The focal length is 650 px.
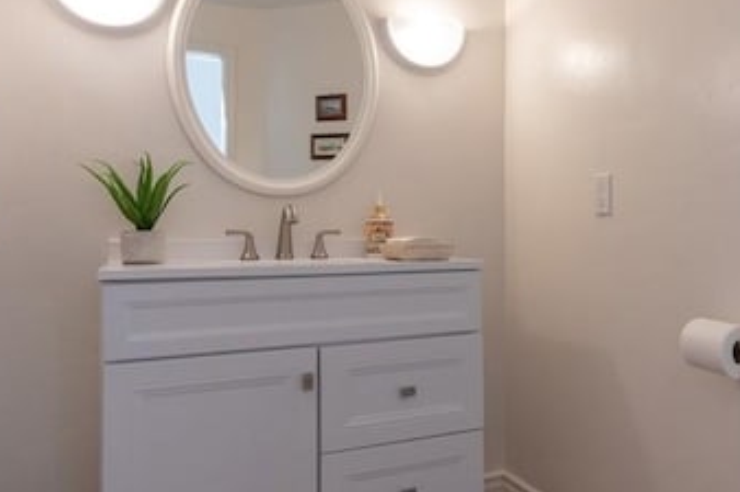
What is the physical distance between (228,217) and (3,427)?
29.3 inches

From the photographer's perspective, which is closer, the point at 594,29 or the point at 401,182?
the point at 594,29

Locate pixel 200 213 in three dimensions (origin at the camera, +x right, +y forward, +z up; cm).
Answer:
(-46, 197, 10)

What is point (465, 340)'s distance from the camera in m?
1.73

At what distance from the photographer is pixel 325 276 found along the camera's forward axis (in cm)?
161

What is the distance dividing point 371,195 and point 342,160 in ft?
0.47

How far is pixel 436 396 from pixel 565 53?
1.08 meters

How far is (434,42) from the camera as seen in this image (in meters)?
2.13

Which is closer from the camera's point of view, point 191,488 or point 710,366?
point 710,366

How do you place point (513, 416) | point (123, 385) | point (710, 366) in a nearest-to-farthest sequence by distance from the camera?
point (710, 366)
point (123, 385)
point (513, 416)

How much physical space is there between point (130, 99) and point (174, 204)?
30 centimetres

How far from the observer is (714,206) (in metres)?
1.31

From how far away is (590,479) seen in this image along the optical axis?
5.89 feet

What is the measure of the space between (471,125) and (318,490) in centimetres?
126

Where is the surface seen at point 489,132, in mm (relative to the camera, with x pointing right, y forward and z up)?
(424, 2237, 402)

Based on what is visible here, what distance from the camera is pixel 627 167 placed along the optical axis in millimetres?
1604

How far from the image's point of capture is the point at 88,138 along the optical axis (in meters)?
1.89

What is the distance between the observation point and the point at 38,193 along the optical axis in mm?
1857

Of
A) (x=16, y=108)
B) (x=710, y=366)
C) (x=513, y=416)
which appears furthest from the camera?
(x=513, y=416)

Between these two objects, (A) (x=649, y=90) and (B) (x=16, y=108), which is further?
(B) (x=16, y=108)

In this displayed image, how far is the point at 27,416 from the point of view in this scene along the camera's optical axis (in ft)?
6.13

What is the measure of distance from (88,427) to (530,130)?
1530 mm

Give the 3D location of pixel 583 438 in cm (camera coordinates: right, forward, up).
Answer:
(63, 183, -56)
